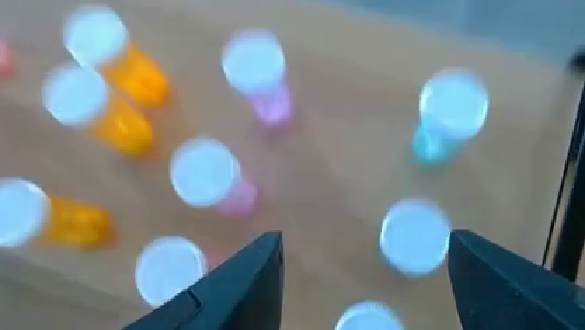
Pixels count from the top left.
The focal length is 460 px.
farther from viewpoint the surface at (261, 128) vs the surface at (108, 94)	The surface at (261, 128)
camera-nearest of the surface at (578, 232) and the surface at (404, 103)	The surface at (578, 232)
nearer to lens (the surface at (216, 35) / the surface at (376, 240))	The surface at (376, 240)
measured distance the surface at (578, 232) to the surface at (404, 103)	0.109 m
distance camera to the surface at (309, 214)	0.242 m
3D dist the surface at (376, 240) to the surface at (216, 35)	0.151 m
